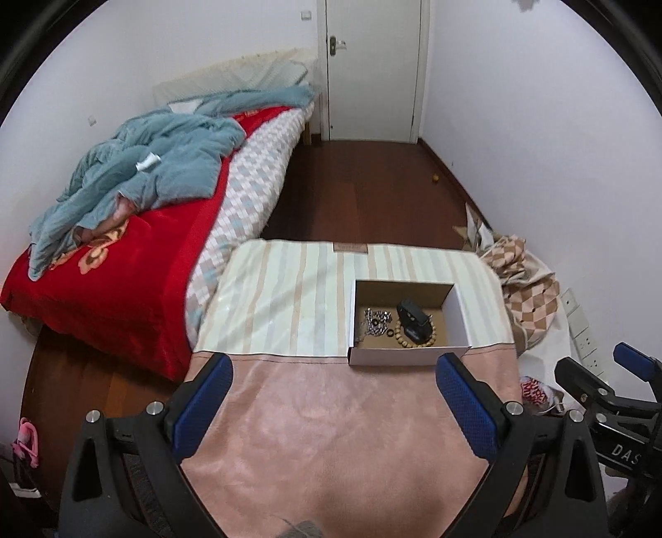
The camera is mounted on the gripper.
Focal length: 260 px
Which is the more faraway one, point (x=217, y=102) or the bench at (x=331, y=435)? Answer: Point (x=217, y=102).
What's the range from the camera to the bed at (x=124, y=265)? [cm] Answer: 45.0 cm.
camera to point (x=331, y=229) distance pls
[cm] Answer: 129.8 cm.
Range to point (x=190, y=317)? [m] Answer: 0.430 m.
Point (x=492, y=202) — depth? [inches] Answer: 45.8 in.
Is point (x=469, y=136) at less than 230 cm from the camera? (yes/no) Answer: Yes.
